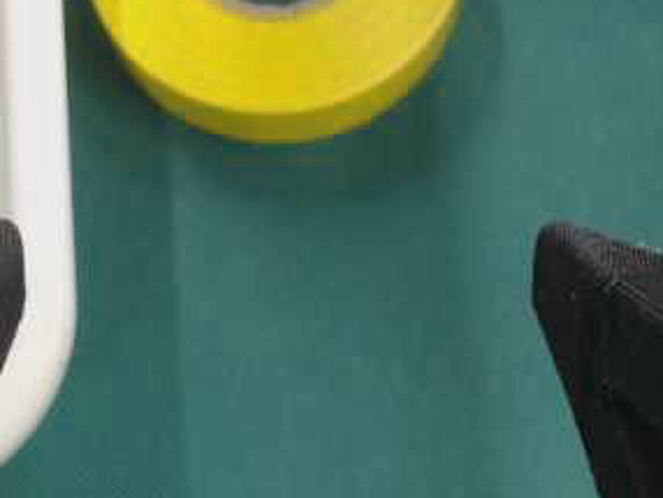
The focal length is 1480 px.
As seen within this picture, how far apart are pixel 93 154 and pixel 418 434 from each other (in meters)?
0.082

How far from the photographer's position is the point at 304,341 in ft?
0.906

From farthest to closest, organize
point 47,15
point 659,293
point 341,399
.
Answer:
point 341,399 → point 47,15 → point 659,293

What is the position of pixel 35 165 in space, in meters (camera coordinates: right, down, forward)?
(-0.048, -0.013, 0.236)

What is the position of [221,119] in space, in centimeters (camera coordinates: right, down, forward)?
(-2.0, -2.4, 27.4)

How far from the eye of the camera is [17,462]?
10.64 inches

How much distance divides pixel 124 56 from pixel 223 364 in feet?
0.201

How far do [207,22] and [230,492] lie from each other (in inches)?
3.41

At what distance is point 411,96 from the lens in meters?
0.288

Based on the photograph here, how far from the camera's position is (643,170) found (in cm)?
28.4

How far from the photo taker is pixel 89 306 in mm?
278

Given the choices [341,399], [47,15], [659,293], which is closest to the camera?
[659,293]

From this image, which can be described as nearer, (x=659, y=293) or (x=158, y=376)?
(x=659, y=293)

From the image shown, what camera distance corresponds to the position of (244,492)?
0.269 m

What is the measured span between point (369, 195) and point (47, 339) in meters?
0.078

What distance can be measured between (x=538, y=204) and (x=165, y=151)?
0.072 metres

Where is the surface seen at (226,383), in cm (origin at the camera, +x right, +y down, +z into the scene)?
(-2.0, 2.5, 27.4)

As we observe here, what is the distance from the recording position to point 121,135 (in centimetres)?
28.6

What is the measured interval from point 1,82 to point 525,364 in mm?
108

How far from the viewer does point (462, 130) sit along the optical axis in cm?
28.6

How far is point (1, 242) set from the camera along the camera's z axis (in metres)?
0.156

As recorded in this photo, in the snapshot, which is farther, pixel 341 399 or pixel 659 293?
pixel 341 399
